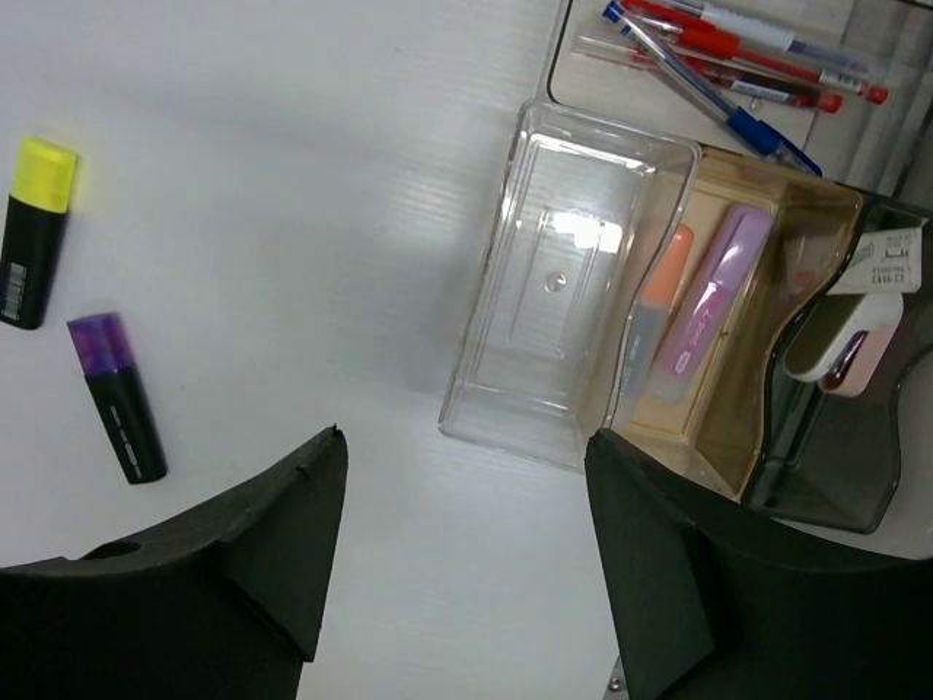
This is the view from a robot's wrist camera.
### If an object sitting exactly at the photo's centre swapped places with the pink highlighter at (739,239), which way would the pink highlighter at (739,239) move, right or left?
Left

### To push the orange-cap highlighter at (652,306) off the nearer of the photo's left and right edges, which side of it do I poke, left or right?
Left

